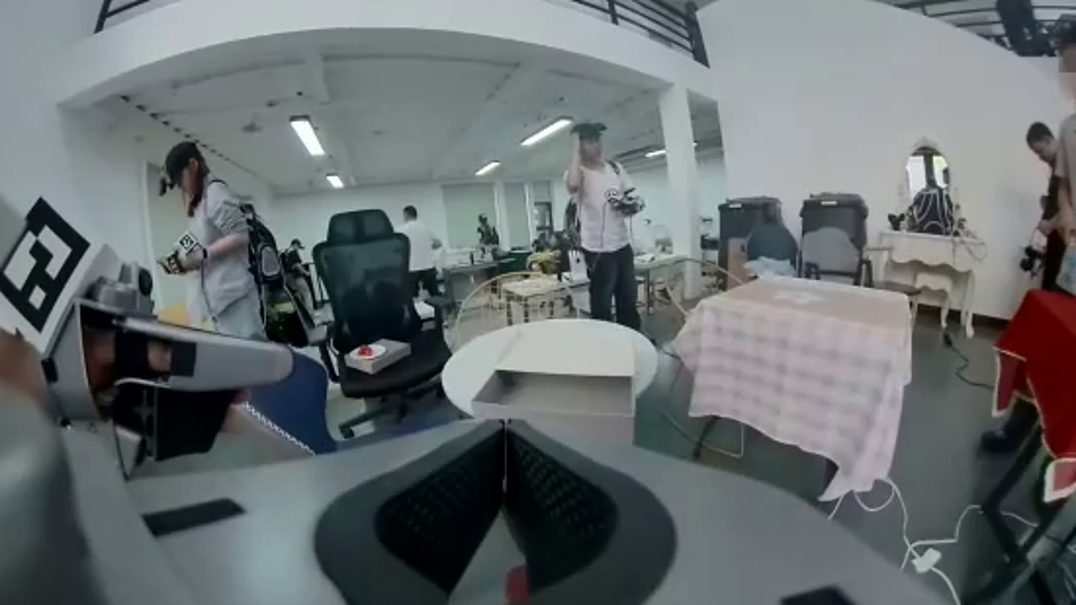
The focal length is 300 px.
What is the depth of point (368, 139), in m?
4.03
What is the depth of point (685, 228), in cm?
287.0
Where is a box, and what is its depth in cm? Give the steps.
Location: (574, 386)
Edges: (489, 376), (632, 385)
Size in the image = sqrt((632 - 489)**2 + (385 - 376)**2) = 143 px
Physical size ~ 24.6 cm
Distance from the camera = focal length * physical size / size in the image = 300 * 24.6 / 143 = 51.6 cm
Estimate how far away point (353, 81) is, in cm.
236.4
